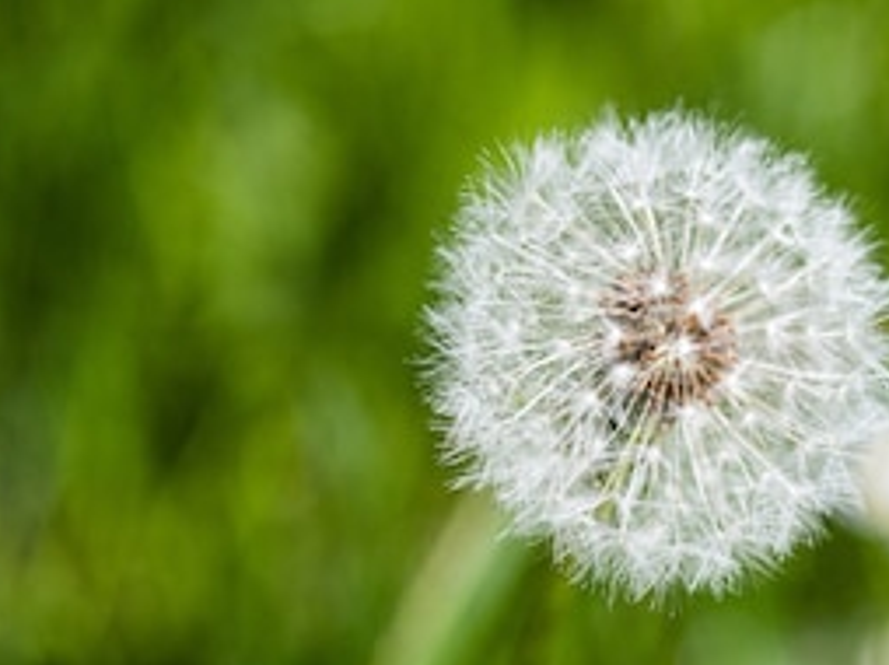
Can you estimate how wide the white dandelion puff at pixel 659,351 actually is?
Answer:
Approximately 4.3 cm.
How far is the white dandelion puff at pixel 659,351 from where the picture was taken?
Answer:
Approximately 38.1 cm.
